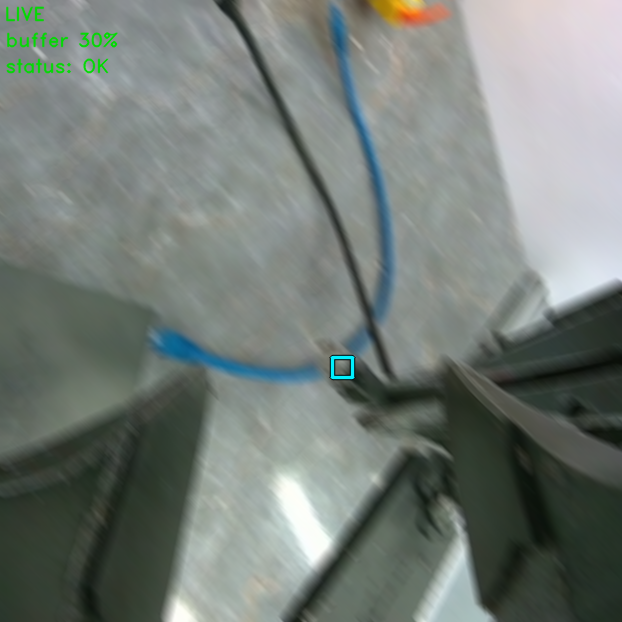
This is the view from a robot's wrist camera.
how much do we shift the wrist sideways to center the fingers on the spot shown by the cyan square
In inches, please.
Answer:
0.2 in to the right.
